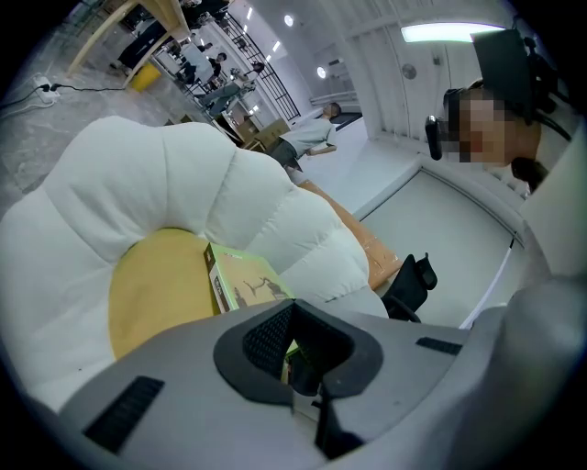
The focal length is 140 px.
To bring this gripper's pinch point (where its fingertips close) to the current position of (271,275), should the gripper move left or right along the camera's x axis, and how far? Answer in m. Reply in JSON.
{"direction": "left", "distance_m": 0.050}

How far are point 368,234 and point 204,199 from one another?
4.745 ft

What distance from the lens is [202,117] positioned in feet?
4.045

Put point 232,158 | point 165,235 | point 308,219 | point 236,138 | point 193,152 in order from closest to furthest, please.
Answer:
point 165,235
point 193,152
point 232,158
point 308,219
point 236,138

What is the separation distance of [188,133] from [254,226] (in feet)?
0.882

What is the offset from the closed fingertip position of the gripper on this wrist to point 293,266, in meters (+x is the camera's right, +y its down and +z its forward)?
(-0.001, 0.042, 0.279)

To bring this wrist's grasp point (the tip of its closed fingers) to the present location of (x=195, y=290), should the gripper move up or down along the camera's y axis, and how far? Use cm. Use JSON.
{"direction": "down", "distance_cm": 3.8}

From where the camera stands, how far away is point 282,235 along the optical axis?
38.8 centimetres

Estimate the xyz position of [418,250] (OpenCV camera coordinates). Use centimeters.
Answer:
(134.2, 17.7, 115.6)

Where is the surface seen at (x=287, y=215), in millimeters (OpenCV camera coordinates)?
(-11, -54, 405)

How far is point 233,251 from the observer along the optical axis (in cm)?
26.9

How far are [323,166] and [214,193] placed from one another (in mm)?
2482

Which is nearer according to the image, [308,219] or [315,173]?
[308,219]

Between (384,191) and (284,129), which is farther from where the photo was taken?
(284,129)

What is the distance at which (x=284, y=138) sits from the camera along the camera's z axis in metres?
1.379

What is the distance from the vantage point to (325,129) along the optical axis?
1335mm

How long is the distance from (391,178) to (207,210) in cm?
211.8

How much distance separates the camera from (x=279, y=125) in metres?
2.075

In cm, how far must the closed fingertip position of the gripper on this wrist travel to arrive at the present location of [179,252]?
22.1

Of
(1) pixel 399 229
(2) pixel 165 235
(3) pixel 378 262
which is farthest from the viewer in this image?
(1) pixel 399 229

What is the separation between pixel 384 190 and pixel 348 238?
161.0 centimetres

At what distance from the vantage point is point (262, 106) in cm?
496.4

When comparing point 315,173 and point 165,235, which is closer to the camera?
point 165,235

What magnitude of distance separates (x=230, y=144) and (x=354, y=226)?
1.428 meters

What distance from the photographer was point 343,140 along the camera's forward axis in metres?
2.569

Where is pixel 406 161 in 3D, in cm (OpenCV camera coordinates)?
(171.6, -107.8, 157.1)

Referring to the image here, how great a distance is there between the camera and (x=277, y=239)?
0.385 metres
